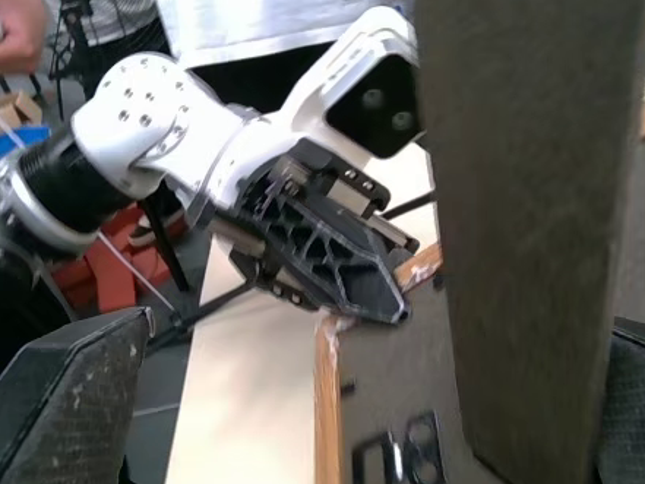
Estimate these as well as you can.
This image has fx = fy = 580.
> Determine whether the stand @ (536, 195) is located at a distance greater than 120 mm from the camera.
no
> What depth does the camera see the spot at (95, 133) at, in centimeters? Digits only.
28
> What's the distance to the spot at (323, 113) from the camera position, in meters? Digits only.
0.22
